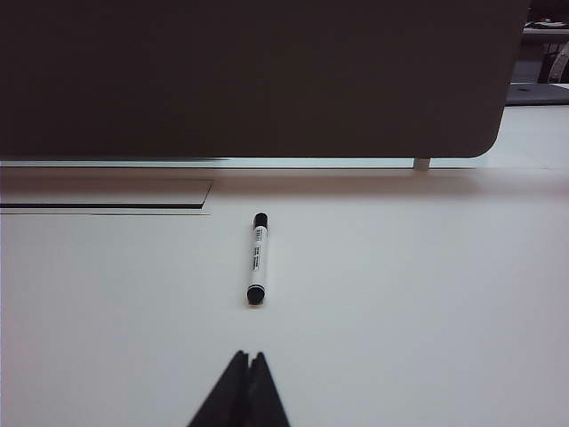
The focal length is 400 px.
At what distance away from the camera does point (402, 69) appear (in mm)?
543

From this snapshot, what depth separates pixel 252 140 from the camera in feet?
1.962

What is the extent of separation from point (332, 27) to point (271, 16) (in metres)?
0.077

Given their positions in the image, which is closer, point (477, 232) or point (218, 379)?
point (218, 379)

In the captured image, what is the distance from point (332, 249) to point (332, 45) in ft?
0.888

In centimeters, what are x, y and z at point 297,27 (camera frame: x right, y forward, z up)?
(1.0, 51.2, 23.3)

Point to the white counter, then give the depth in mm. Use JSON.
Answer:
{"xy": [427, 294], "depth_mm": 369}

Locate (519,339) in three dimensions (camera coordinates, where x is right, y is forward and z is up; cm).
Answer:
(18.1, 32.0, -10.0)

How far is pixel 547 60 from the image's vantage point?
3.446 meters

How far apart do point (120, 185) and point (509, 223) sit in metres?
0.515

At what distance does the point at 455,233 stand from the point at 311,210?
17.2 centimetres

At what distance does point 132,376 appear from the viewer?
11.24 inches

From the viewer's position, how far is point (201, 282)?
381mm

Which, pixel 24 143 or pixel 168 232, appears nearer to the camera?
pixel 168 232

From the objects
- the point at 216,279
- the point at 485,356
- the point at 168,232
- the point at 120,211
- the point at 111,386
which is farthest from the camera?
the point at 120,211

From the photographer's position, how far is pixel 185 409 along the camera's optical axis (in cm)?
26.2

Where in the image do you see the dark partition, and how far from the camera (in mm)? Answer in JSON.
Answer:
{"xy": [250, 80], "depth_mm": 549}

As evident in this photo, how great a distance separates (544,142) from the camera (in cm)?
77.3

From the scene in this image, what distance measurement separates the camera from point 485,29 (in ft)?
1.689

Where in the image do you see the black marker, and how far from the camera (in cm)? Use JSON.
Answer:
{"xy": [257, 257], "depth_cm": 39.4}
